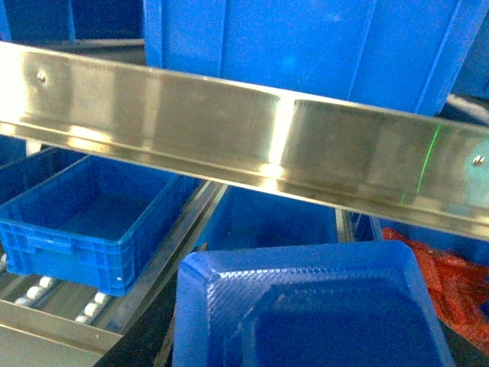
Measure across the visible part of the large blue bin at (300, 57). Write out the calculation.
Physical size ≈ 30.7 cm
Endpoints: (147, 57), (464, 57)
Size in pixels = 464 - 147 = 317 px
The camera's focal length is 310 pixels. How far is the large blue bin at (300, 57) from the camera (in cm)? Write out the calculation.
Depth = focal length × physical size / size in pixels = 310 × 30.7 / 317 = 30.0 cm
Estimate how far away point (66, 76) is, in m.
0.297
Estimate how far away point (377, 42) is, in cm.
27.8
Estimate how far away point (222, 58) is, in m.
0.311
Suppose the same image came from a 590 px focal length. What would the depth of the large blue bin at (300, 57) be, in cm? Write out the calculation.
Depth = focal length × physical size / size in pixels = 590 × 30.7 / 317 = 57.1 cm
